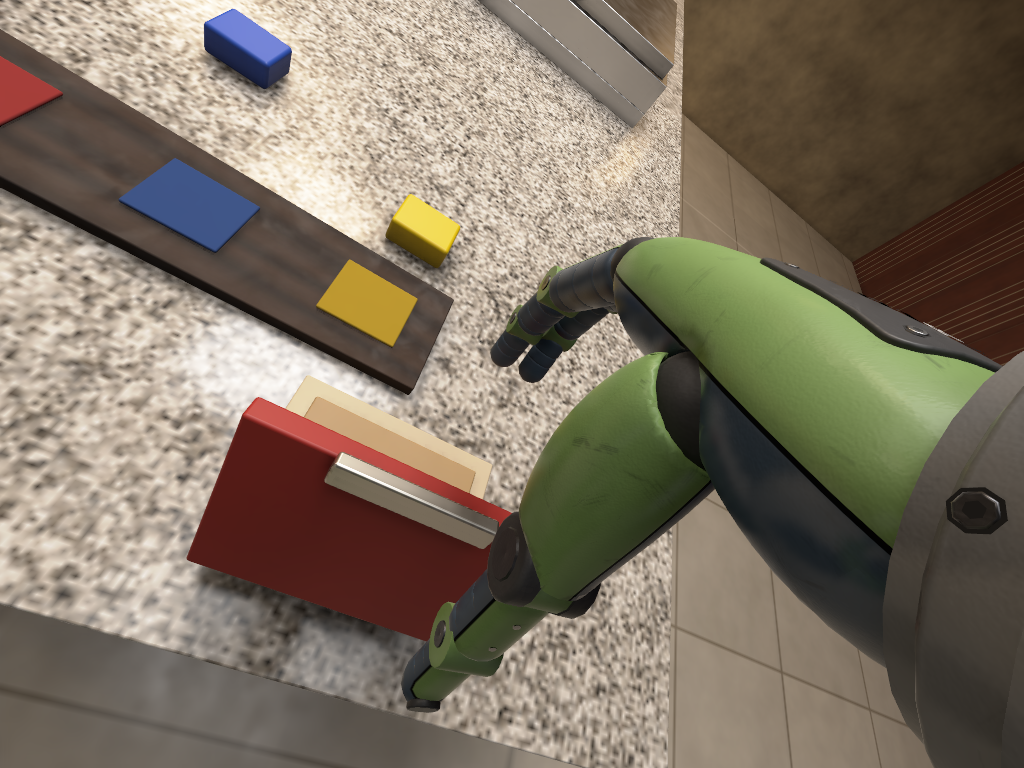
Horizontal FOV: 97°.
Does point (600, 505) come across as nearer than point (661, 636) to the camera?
Yes

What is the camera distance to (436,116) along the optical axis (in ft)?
2.352

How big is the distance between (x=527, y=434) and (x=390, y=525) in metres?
0.304

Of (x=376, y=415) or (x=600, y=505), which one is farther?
(x=376, y=415)

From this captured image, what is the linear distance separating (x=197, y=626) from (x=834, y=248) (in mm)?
6229

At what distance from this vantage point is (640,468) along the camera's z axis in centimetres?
8.0

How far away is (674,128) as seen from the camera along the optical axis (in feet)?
4.093

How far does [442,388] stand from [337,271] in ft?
0.545

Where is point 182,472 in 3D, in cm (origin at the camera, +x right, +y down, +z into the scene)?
(-25.4, 6.8, 35.1)

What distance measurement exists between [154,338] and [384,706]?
13.86 inches

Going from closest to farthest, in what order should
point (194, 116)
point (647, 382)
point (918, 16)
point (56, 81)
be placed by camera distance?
point (647, 382) → point (56, 81) → point (194, 116) → point (918, 16)

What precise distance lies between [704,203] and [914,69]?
81.70 inches

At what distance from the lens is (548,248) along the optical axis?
2.350 feet

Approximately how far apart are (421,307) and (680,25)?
1.993 metres

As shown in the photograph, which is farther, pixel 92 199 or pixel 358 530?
pixel 92 199

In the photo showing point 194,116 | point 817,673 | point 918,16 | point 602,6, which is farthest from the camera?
point 918,16

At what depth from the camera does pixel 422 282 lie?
1.758 ft

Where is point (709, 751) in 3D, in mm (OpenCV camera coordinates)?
(675, 1256, 1555)

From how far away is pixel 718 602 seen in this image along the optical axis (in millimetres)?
1872

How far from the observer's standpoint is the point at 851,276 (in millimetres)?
4865

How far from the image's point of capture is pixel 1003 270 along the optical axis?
12.298 feet

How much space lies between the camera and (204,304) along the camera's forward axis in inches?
16.29

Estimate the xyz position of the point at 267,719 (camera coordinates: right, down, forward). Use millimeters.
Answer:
(-551, 756, 1026)
